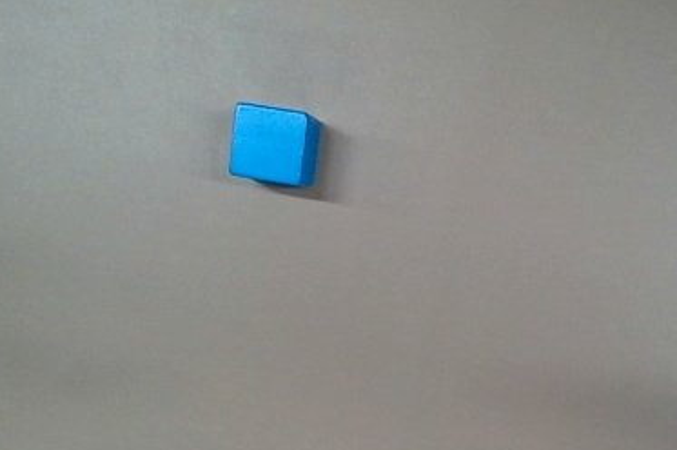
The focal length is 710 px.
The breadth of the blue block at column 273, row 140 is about 5.6 centimeters.
